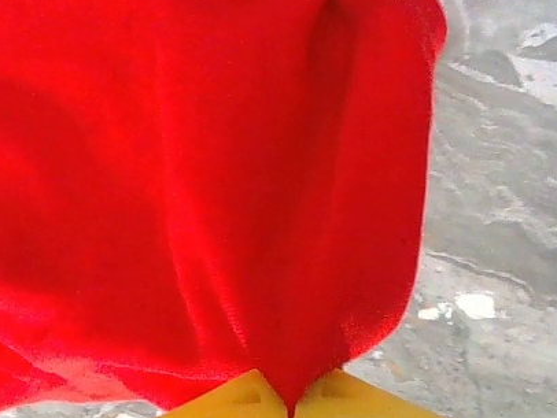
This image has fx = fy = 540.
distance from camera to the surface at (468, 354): 297 mm
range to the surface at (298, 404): 77 mm
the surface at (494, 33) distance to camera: 256 mm
